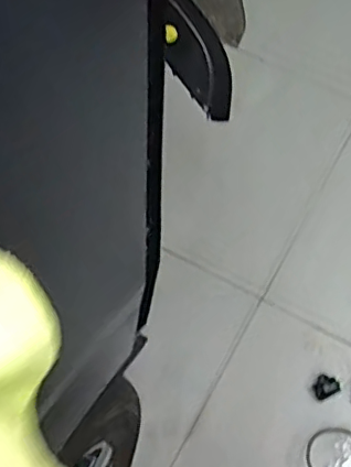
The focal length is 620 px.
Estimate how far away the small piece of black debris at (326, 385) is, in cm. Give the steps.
Endpoints: (314, 396), (339, 382)
True span ≈ 6.1 cm
Span in pixels = √((339 − 314)² + (396 − 382)²) = 29 px
Depth = focal length × true span ÷ span in pixels = 620 × 6.1 ÷ 29 = 130.4 cm
